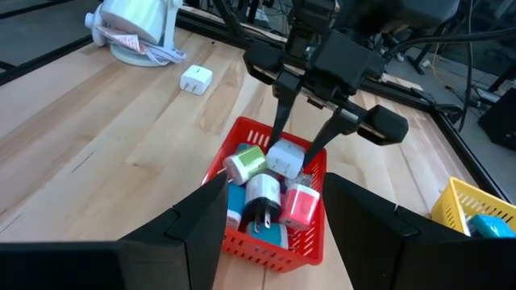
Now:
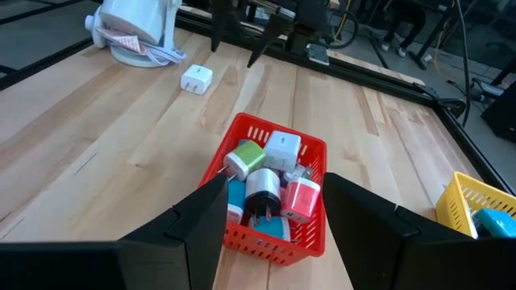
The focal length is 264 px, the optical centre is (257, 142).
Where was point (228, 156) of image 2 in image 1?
[228, 159]
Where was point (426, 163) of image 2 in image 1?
[423, 168]
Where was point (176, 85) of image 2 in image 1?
[176, 85]
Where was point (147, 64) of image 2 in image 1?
[146, 64]
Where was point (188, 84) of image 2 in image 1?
[187, 85]
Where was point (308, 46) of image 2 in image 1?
[308, 49]
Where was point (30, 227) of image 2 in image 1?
[26, 225]
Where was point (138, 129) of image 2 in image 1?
[136, 128]
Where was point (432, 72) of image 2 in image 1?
[430, 78]
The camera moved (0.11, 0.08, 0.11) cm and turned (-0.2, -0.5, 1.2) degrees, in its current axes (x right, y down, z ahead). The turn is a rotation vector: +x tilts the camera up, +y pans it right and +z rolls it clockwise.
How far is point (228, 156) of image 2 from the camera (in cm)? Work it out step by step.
Match in image 1: (228, 159)
Lens distortion: small
Without the rotation = (228, 159) rotated by (0.2, 0.5, -1.2) degrees = (231, 159)
Shift in x = 231 - 228 = 3 px, too small to triangulate
Depth ≈ 26.3 cm
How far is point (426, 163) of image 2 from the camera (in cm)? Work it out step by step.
Match in image 1: (423, 168)
Lens distortion: small
Without the rotation = (423, 168) rotated by (0.2, 0.5, -1.2) degrees = (427, 164)
Shift in x = 427 - 426 = 1 px, too small to triangulate
Depth ≈ 44.7 cm
